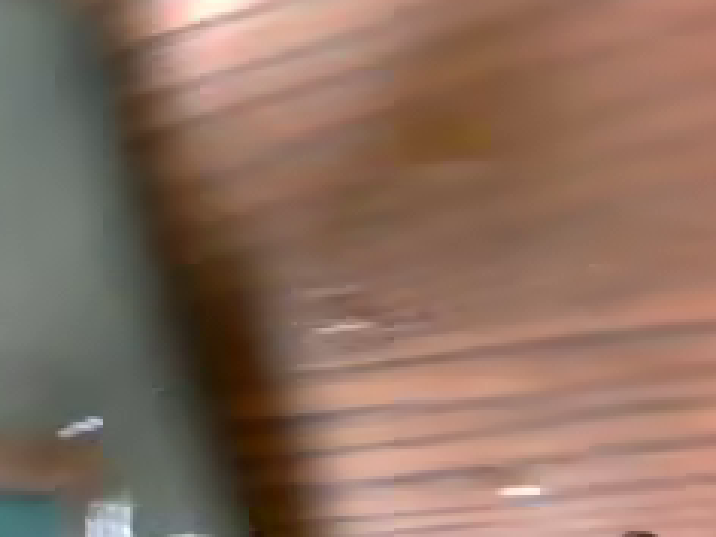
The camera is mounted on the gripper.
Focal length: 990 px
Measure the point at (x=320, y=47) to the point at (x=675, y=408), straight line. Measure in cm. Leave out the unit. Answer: 10.6
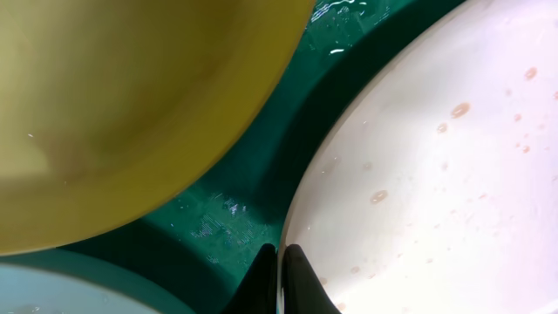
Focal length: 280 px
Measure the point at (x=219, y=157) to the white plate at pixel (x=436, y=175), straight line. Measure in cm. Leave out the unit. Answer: 7.9
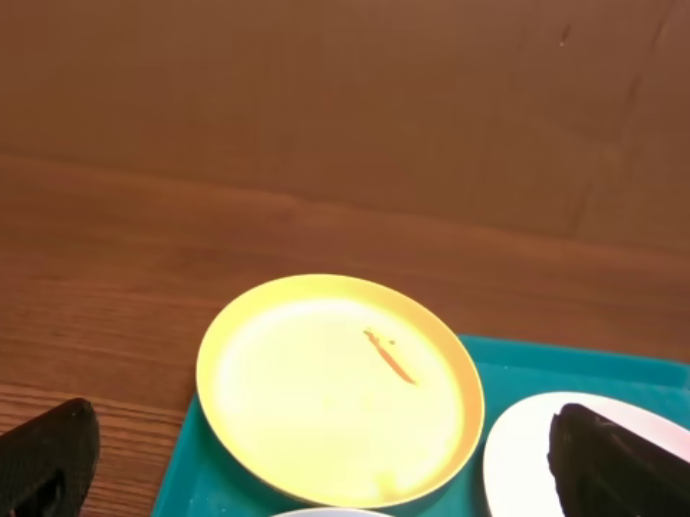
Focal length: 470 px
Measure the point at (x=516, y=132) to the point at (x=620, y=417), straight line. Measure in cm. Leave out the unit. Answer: 36.6
